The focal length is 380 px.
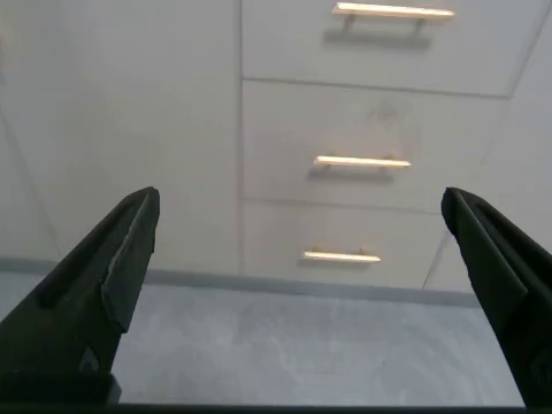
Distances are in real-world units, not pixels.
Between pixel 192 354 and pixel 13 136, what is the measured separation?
0.540 m

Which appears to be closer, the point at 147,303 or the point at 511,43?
the point at 511,43

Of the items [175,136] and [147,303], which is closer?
[175,136]

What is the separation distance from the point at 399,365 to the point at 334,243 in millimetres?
295

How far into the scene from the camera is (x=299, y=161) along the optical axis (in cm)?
65.4

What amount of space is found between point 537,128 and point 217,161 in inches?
20.91

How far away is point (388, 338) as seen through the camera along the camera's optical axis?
83.4 centimetres

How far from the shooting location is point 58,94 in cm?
60.3

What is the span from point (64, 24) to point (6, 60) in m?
0.122

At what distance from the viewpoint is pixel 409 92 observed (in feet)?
1.882

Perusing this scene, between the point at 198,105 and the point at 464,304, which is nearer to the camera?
the point at 198,105

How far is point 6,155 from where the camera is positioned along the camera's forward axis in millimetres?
680

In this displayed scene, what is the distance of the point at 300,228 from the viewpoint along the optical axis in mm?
746

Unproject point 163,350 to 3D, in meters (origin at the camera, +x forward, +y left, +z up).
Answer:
(0.802, 0.238, -0.307)

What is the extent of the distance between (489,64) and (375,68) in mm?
166

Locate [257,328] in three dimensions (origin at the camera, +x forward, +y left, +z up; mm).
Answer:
(848, 41, -275)

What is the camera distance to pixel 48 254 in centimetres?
83.8

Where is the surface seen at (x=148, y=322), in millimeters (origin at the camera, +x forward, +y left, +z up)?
(854, 287, -263)

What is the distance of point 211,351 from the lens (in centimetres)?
80.1

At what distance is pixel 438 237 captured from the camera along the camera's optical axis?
0.744 metres

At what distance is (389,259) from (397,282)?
0.081 m
